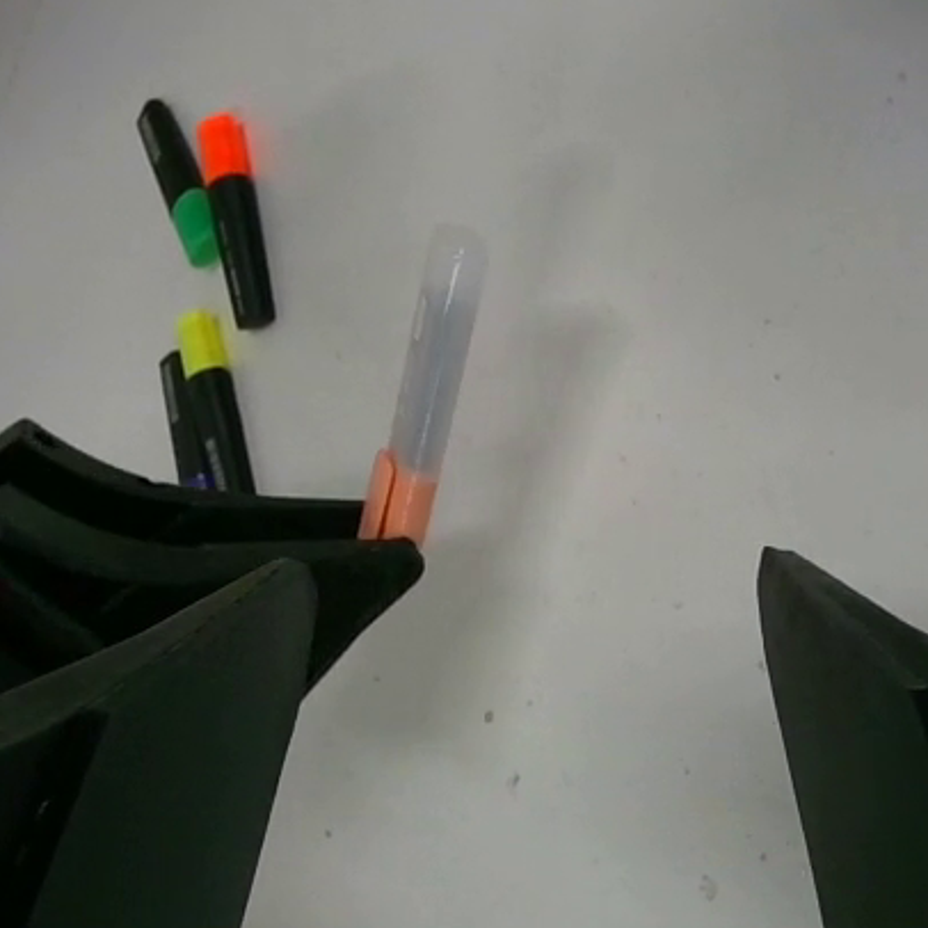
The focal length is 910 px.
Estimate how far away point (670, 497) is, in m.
0.30
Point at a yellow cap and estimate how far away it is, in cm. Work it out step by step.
Location: (200, 330)
Opposite edges: (192, 312), (206, 368)
Apparent size = √((206 − 192)² + (368 − 312)²) = 58 px
Actual size ≈ 3.0 cm
Distance = focal length × actual size / apparent size = 910 × 3.0 / 58 = 47.1 cm
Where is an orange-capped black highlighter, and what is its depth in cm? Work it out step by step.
Location: (225, 140)
Opposite edges: (218, 115), (254, 327)
Apparent size = √((254 − 218)² + (327 − 115)²) = 215 px
Actual size ≈ 10.6 cm
Distance = focal length × actual size / apparent size = 910 × 10.6 / 215 = 44.9 cm
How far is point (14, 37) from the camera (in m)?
0.62
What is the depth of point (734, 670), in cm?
29.3
